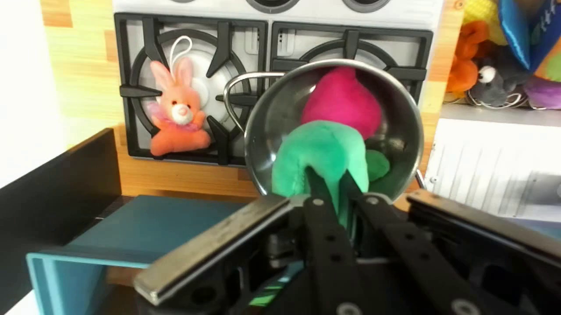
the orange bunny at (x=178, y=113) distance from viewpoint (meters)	0.28
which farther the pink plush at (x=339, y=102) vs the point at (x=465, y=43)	point at (x=465, y=43)
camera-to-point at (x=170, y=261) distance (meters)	0.09
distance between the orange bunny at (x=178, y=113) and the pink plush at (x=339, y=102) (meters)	0.14
